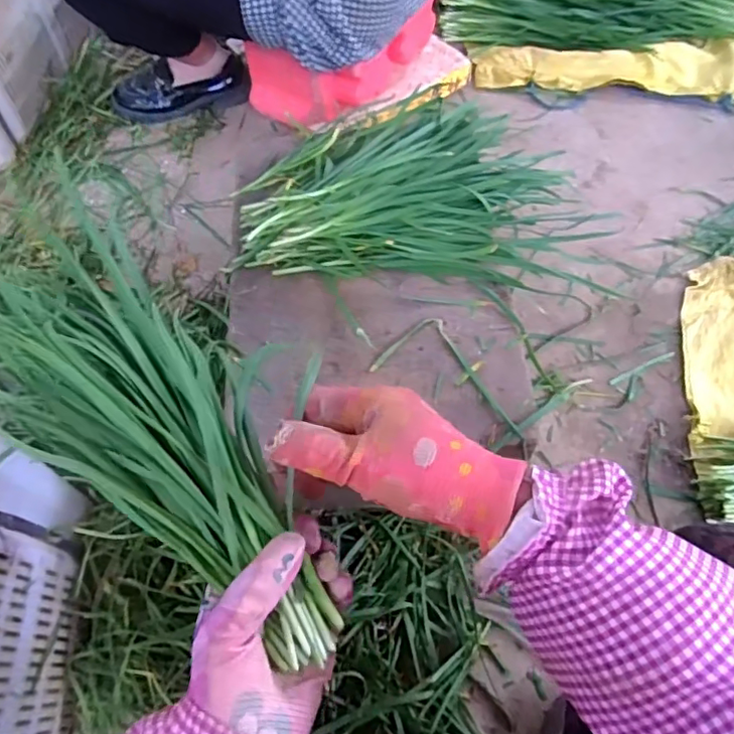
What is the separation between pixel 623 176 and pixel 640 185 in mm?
32

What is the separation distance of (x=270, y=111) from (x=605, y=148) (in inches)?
23.37

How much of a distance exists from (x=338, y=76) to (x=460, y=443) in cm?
79.1

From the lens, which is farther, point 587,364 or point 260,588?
point 587,364

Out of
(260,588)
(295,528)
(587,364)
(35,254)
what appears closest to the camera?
(260,588)

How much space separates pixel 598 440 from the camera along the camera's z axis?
29.01 inches

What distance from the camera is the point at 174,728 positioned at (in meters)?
0.274

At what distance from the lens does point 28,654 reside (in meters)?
0.504

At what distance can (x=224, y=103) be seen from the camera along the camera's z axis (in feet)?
3.453

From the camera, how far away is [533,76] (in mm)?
1045

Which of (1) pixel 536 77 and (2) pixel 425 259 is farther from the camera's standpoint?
(1) pixel 536 77

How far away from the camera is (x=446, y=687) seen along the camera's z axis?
605mm

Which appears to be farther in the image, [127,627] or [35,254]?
[35,254]

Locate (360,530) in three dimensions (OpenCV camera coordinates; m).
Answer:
(-0.007, 0.186, 0.652)

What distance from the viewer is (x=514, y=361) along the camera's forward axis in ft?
1.827

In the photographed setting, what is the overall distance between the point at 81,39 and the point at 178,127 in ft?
0.983

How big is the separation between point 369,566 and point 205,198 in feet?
2.200

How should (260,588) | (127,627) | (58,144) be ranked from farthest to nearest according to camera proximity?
(58,144) > (127,627) > (260,588)

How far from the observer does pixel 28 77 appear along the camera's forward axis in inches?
39.39

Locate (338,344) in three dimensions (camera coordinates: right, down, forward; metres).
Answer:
(-0.028, -0.022, 0.574)

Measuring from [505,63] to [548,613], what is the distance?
1.047 metres

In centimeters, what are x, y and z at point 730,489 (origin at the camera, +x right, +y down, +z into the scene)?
(40.7, 13.8, 63.9)

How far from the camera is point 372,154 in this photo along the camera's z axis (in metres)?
0.640
